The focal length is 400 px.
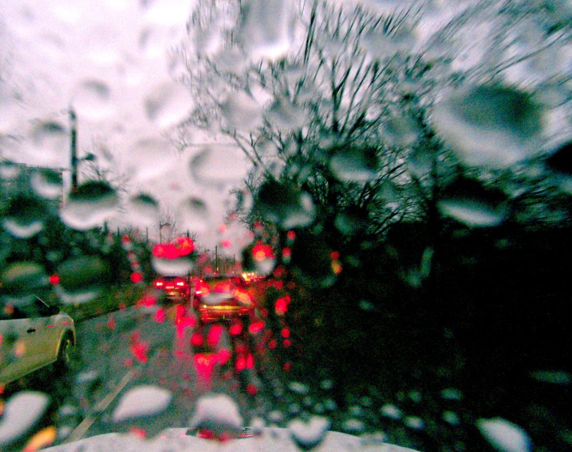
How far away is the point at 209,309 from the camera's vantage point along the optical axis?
35.8 feet

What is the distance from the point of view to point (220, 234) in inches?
442

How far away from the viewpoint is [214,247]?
1121cm

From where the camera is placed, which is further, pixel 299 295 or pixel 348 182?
pixel 348 182

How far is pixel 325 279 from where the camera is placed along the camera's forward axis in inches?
689

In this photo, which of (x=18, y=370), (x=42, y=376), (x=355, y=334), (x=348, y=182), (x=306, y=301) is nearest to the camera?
(x=18, y=370)

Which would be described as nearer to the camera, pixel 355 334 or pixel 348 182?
pixel 355 334

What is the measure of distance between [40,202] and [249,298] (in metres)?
26.2

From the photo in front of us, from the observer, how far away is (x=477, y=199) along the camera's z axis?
1702 cm

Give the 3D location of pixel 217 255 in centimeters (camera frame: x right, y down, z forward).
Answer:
(-194, 79, 1114)

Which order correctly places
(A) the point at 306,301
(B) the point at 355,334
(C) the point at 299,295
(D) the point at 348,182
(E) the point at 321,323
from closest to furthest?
(B) the point at 355,334 → (E) the point at 321,323 → (A) the point at 306,301 → (C) the point at 299,295 → (D) the point at 348,182

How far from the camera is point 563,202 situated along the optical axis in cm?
1121

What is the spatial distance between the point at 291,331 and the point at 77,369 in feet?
18.7

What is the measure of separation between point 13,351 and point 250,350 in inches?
287

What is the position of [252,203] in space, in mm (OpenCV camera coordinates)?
(-2445, -1583, 29026)

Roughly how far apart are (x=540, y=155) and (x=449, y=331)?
349 inches

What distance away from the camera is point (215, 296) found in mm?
11017

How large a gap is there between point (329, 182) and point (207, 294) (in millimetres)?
6569

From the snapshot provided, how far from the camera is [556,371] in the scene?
4.46m

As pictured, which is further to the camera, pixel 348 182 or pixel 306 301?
pixel 348 182

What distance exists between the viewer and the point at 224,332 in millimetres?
10876

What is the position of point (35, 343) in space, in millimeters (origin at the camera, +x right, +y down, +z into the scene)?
(-3430, 1569, 4913)

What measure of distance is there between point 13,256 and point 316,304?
5343 cm
